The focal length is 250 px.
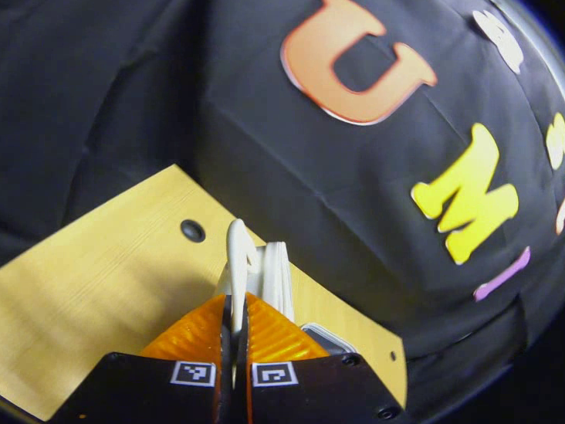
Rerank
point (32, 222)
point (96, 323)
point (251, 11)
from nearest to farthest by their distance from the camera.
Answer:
point (96, 323) → point (251, 11) → point (32, 222)

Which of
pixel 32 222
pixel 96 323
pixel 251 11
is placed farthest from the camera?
pixel 32 222

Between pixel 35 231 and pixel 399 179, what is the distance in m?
0.943

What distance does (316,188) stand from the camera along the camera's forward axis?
49.4 cm

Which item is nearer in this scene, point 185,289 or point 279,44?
point 185,289

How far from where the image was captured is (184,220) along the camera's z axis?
0.402 metres

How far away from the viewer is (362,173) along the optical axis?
477 millimetres

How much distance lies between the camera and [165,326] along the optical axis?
0.243m

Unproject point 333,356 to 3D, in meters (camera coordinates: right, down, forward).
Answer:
(0.020, 0.057, 0.070)

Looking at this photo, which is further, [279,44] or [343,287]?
[343,287]

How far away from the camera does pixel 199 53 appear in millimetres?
350

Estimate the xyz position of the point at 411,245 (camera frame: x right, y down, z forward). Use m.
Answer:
(0.331, 0.102, 0.556)

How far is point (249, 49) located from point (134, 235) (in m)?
0.416

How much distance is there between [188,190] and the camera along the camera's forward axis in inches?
18.50

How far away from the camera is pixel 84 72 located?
10.01 inches

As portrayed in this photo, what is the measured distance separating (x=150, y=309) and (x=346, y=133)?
46.0 cm

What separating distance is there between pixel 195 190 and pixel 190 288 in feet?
0.828

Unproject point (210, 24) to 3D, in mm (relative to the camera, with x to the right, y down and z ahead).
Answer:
(-116, -396, 313)

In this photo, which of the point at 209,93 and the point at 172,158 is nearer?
the point at 209,93

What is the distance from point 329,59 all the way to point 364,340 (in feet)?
2.566

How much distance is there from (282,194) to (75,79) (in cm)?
49.2

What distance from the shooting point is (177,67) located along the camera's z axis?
0.364 meters

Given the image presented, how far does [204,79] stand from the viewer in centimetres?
38.2
